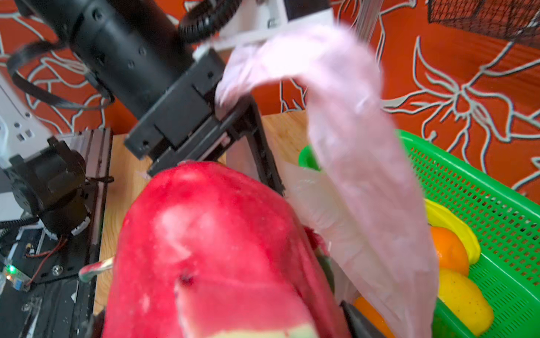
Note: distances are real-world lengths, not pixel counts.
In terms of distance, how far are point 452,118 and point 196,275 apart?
705mm

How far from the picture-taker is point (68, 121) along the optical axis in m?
0.557

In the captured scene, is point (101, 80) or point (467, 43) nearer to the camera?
point (101, 80)

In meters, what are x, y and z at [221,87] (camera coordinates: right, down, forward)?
(-0.025, -0.038, 0.123)

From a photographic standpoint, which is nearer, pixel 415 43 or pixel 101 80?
pixel 101 80

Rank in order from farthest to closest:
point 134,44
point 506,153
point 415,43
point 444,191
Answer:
point 415,43 > point 506,153 > point 444,191 > point 134,44

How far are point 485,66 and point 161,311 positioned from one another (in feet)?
2.284

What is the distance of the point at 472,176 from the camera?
0.467 meters

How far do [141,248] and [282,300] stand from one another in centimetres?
4.0

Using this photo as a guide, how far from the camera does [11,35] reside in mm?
426

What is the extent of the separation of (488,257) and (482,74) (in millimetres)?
330

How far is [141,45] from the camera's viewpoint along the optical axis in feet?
0.423

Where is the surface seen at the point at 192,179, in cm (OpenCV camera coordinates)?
(-2.6, 0.3, 7.8)

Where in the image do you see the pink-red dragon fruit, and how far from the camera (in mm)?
[209,253], 63 mm

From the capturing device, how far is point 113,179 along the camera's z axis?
462 mm

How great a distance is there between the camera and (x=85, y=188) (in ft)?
1.411

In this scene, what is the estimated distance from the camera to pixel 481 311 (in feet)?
1.010

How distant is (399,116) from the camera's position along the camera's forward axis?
0.732 m
